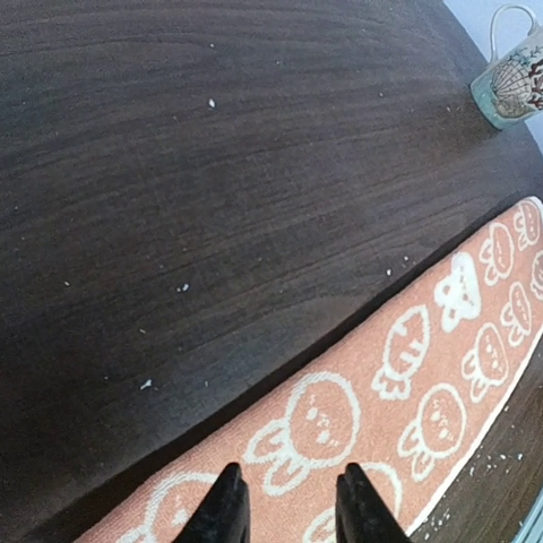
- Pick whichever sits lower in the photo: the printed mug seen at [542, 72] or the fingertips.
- the fingertips
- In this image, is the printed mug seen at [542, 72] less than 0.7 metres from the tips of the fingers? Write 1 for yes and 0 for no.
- 1
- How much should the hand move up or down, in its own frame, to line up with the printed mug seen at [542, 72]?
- 0.167 metres up
